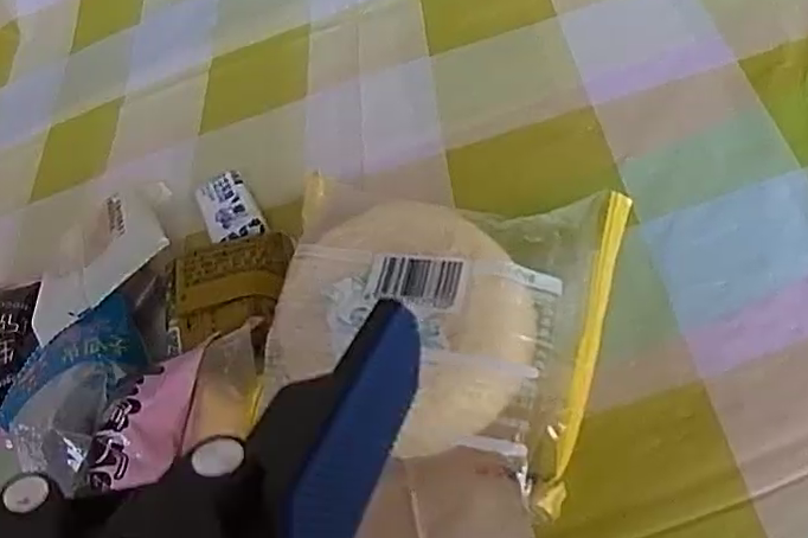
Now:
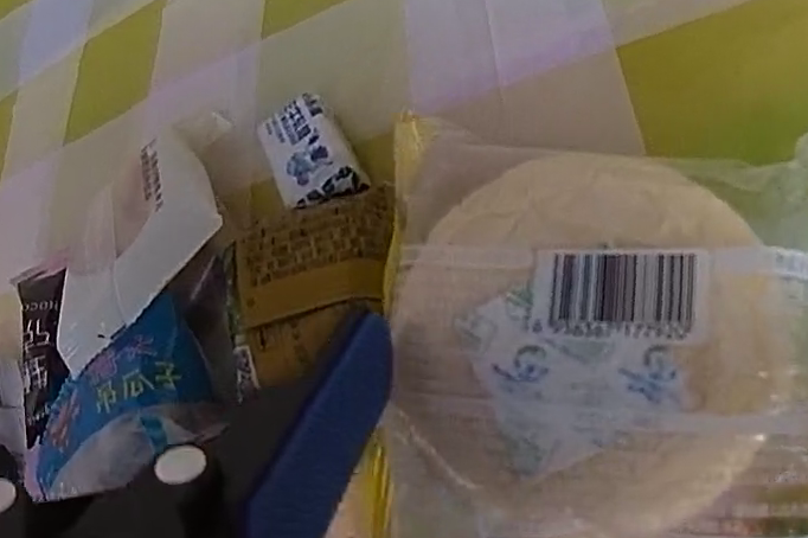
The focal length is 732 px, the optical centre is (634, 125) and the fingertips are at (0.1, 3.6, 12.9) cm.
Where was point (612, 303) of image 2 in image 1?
[412, 285]
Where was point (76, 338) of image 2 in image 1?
[49, 317]
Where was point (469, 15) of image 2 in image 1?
[349, 128]
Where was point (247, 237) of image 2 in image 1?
[183, 256]
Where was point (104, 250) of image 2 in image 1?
[74, 263]
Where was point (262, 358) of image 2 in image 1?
[187, 336]
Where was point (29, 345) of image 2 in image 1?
[0, 332]
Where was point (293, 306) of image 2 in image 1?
[213, 299]
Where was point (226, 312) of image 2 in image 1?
[163, 308]
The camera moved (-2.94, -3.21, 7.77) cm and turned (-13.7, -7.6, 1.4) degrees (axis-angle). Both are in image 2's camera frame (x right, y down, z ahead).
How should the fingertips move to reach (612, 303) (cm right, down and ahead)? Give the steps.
Same point in image 1: (412, 285)
Lens distortion: small
Corrected for the turn = (412, 285) rotated by (13.7, 7.6, -1.4) degrees = (520, 109)
Disparity in y = 109 - 303 = -194 px
Pixels from centre = 109 - 125 = -16 px
Depth = (focal length * move down - pixels from centre * move ahead) / disparity = (732 * (-3.21) - (-16) * 7.77) / (-194) = (-2349.72 - (-124.32)) / (-194) = -2225.4 / (-194) = 11.5 cm
Right of the camera = (x - centre x) * depth / focal length = (612 - 634) * 11.5 / 732 = -0.3 cm
Down from the camera = (y - centre y) * depth / focal length = (303 - 125) * 11.5 / 732 = 2.8 cm
From the fingertips = (right, down, depth) - fingertips = (-0.3, 2.8, 11.5) - (0.1, 3.6, 12.9) = (-0.4, -0.8, -1.4) cm
Would closing now pinch that exact spot? maybe
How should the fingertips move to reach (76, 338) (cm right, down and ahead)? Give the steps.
Same point in image 1: (49, 317)
Lens distortion: too large to triangulate
Depth by eye ~ 13.9 cm
Right of the camera ~ -14.1 cm
Down from the camera ~ 5.4 cm
From the fingertips = (right, down, depth) - fingertips = (-14.1, 5.4, 13.9) - (0.1, 3.6, 12.9) = (-14.2, 1.8, 1.0) cm
Would closing now pinch that exact spot? no
